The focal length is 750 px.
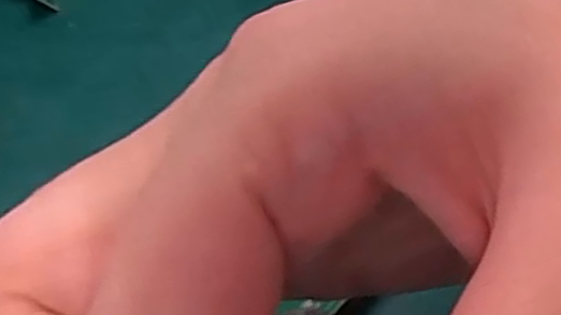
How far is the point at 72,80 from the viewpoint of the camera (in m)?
0.275

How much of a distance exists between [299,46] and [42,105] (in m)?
0.193

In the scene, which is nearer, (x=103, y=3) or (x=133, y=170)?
(x=133, y=170)

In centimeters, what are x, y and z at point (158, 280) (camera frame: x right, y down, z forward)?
(-1.3, 1.4, 8.8)

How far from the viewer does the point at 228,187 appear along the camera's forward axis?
0.284ft

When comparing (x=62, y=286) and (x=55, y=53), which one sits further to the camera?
(x=55, y=53)

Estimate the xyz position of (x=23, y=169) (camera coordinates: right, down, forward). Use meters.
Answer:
(-0.075, 0.003, 0.238)

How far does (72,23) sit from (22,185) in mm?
91

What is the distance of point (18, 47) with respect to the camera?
29.0 cm

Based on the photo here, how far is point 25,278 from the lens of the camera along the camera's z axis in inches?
4.12

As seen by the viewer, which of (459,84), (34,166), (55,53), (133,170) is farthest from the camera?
(55,53)

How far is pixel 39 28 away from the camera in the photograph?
0.987 feet

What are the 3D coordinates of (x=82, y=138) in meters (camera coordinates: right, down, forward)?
(-0.062, -0.007, 0.253)

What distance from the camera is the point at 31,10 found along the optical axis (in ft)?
1.010

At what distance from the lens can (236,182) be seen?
0.284 ft

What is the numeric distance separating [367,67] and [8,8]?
257mm

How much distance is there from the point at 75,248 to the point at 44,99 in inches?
6.81

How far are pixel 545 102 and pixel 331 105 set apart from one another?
0.026m

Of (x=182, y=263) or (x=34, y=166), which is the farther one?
(x=34, y=166)

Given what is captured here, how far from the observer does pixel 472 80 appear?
0.088 meters

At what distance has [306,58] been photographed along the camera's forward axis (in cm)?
8.9

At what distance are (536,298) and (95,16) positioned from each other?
25.6 cm

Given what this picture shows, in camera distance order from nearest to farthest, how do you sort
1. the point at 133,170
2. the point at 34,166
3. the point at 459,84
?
the point at 459,84
the point at 133,170
the point at 34,166
